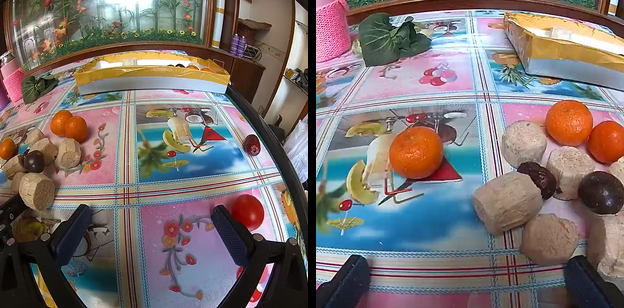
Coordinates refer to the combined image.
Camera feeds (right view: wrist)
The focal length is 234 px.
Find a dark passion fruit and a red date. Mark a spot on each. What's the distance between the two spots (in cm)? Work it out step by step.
Dark passion fruit: at (601, 192), depth ≈ 10.4 cm
Red date: at (538, 179), depth ≈ 12.2 cm
Offset across the image ≈ 3.0 cm
Depth offset = 12.2 - 10.4 = 1.8 cm
Distance = √(offset across the image² + depth offset²) = √(3.0² + 1.8²) = 3.5 cm
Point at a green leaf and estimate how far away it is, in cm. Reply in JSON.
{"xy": [390, 38], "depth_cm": 25.3}
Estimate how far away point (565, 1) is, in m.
0.868
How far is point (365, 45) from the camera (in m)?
0.243
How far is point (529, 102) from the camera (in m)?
0.197
